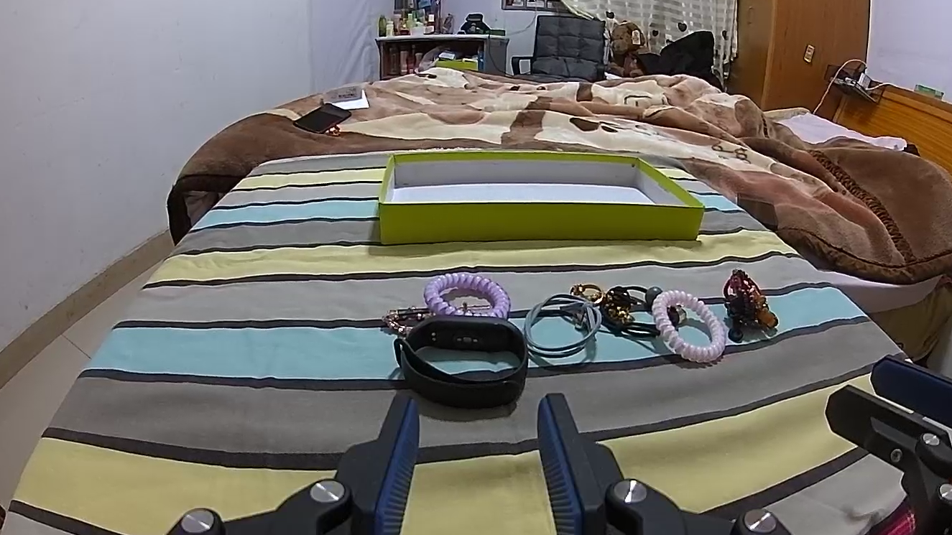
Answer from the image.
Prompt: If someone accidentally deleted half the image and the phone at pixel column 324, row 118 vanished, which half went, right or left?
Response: left

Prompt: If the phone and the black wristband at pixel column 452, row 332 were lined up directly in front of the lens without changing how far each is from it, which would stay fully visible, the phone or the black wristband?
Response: the black wristband

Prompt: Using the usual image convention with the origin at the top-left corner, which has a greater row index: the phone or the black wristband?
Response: the black wristband

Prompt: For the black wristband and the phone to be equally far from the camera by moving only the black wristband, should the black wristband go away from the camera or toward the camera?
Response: away from the camera

